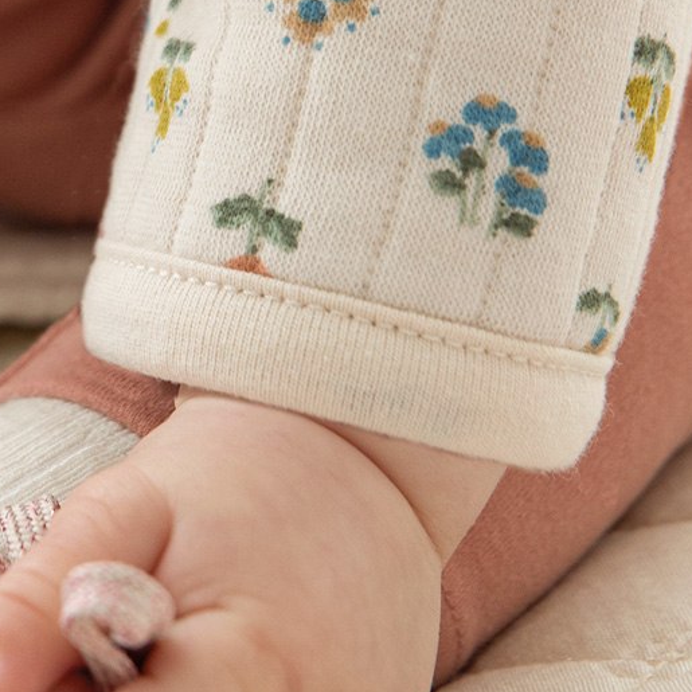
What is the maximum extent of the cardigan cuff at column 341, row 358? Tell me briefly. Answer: Approximately 7.3 cm.
